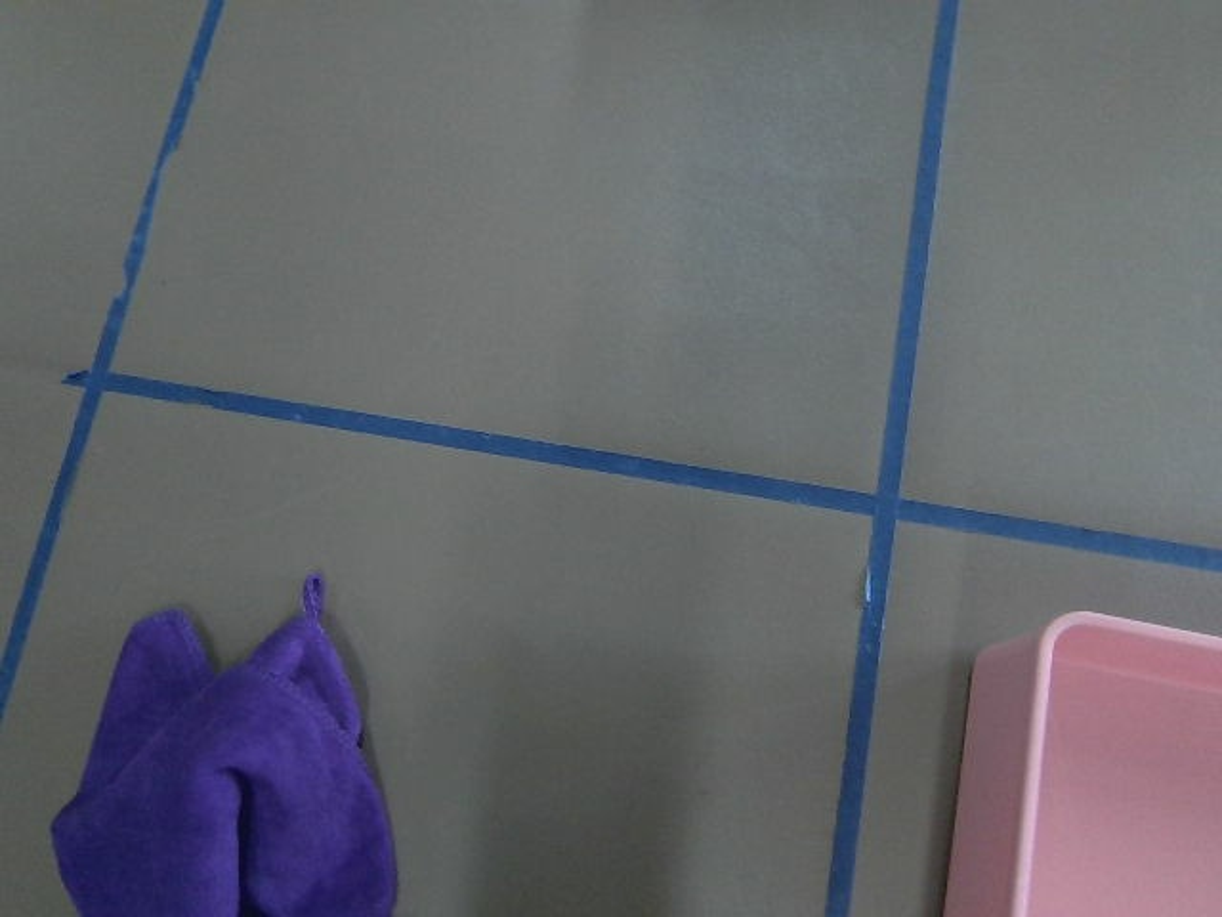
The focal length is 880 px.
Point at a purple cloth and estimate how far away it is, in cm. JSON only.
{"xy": [226, 801], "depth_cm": 36.4}
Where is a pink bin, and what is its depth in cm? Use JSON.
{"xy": [1089, 816], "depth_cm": 37.6}
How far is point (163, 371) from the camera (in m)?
0.46
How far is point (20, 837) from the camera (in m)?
0.42
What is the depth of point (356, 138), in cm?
47.5
